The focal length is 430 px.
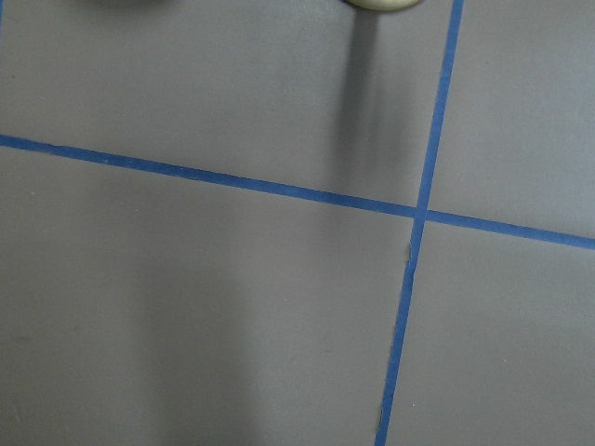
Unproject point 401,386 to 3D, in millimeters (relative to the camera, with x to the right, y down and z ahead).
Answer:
(95, 152, 397)

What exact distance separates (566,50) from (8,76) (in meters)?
0.505

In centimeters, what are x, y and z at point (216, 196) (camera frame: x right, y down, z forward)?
(-7.4, -2.3, 38.6)

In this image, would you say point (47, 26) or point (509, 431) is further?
point (509, 431)

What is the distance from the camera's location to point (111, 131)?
0.380 meters

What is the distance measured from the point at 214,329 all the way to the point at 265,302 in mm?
52

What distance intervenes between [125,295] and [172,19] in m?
0.249

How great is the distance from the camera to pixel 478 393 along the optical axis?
1.317 ft

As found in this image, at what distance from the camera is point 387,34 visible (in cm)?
39.1

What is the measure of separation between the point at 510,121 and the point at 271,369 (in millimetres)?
318

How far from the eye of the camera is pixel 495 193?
399mm

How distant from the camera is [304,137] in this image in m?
0.389

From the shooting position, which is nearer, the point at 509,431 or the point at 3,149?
the point at 3,149

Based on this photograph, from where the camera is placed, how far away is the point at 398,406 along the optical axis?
1.305 ft

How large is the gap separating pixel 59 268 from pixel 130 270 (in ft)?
0.202

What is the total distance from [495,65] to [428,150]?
0.329 feet

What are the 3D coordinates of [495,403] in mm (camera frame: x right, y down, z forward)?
(185, 171, 402)

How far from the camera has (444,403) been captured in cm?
40.0

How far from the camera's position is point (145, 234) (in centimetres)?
38.3

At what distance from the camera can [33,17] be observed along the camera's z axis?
1.229ft
